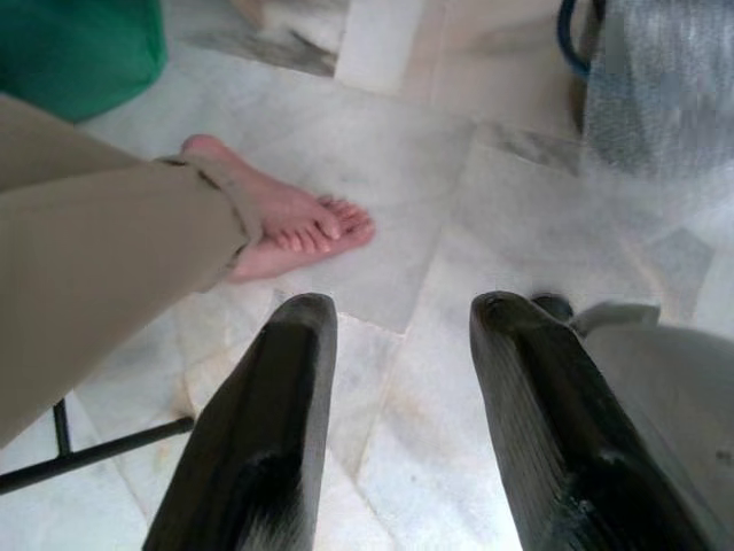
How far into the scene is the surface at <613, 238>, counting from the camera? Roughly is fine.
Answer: The camera is 62 centimetres from the surface at <613, 238>.
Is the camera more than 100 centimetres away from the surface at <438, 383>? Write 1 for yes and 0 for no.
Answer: 0
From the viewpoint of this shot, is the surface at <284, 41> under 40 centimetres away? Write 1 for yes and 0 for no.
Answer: 0
